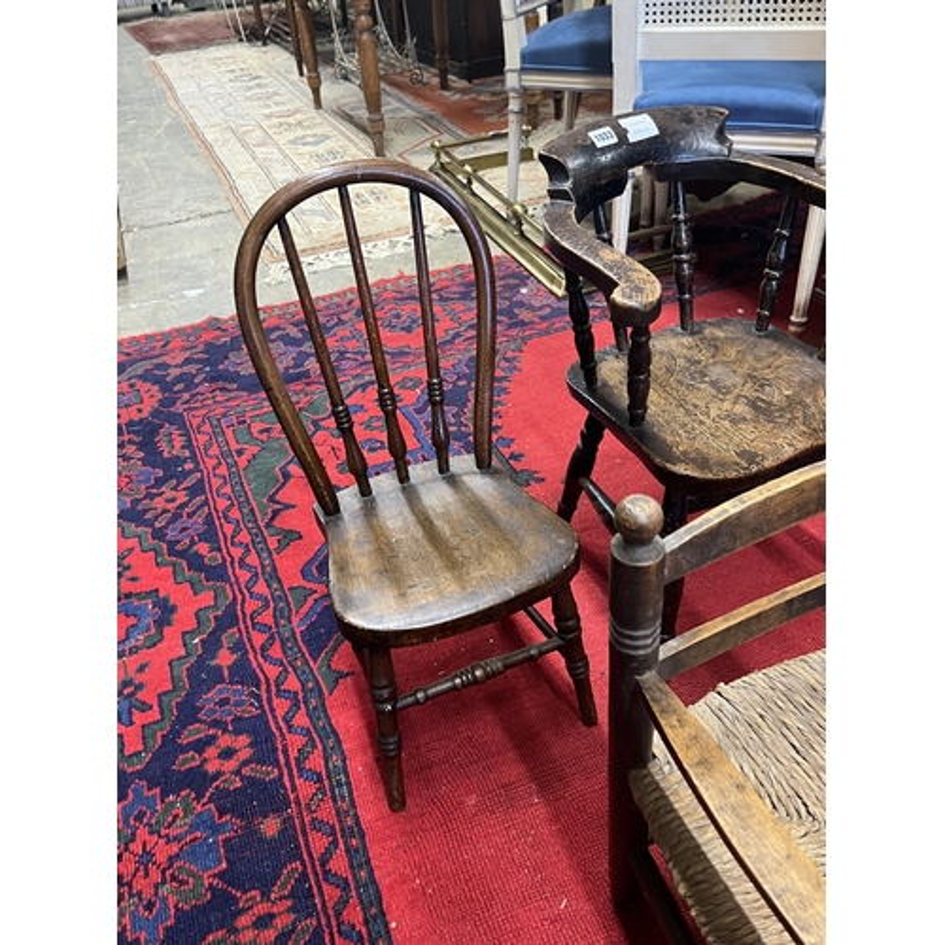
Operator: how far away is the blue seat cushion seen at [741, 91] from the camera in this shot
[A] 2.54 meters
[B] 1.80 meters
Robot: A
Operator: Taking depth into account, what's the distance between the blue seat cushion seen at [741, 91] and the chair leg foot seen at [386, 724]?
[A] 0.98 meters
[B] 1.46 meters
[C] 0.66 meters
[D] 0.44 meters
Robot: B
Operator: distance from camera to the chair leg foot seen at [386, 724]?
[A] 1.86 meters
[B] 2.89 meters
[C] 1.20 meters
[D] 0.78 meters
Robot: A
